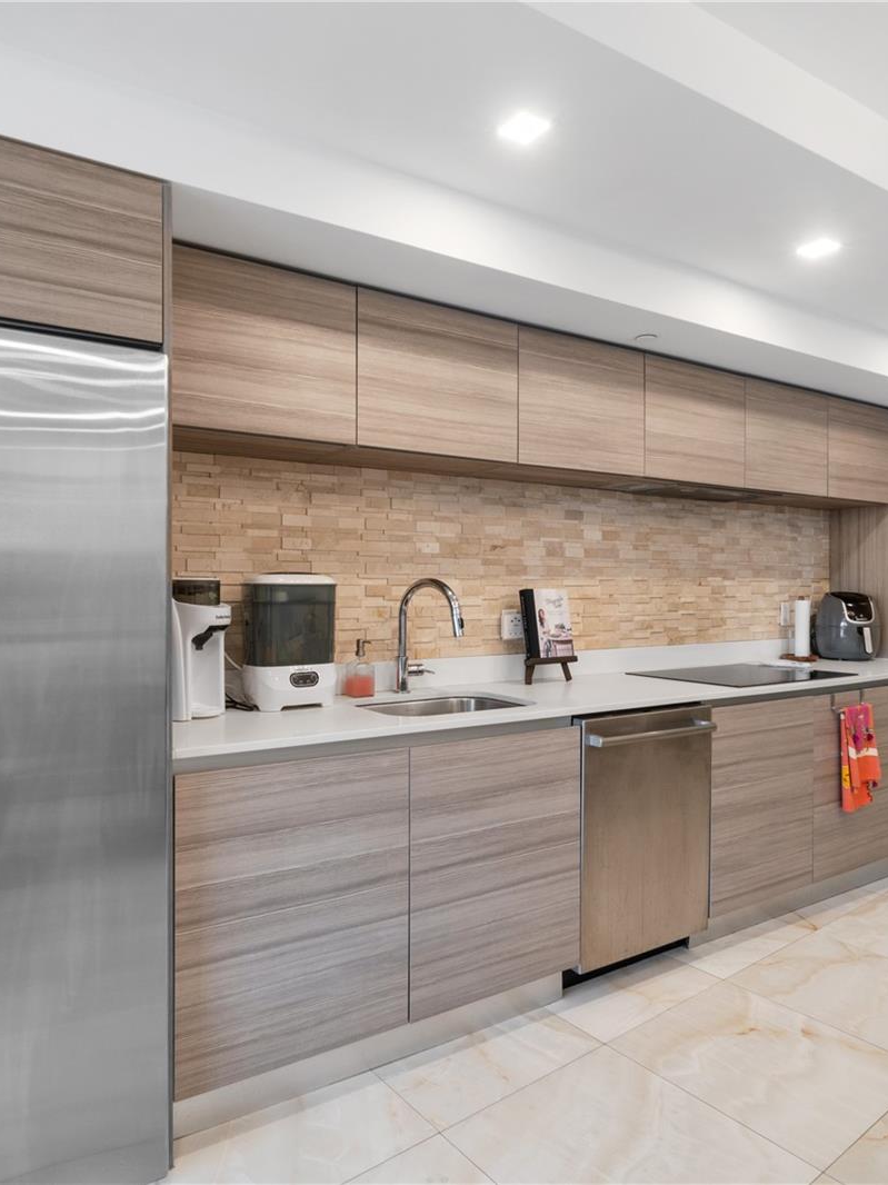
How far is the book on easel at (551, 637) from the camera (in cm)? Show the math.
Endpoints: (526, 588), (532, 682)
Real size ≈ 37.4 cm
Apparent size = √((532 - 526)² + (682 - 588)²) = 94 px
Focal length ≈ 740 px
Distance = focal length · real size / apparent size = 740 · 37.4 / 94 = 294.4 cm
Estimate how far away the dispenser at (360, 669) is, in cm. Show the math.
Endpoints: (359, 638), (359, 698)
Real size ≈ 20.6 cm
Apparent size = 698 - 638 = 60 px
Distance = focal length · real size / apparent size = 740 · 20.6 / 60 = 254.1 cm
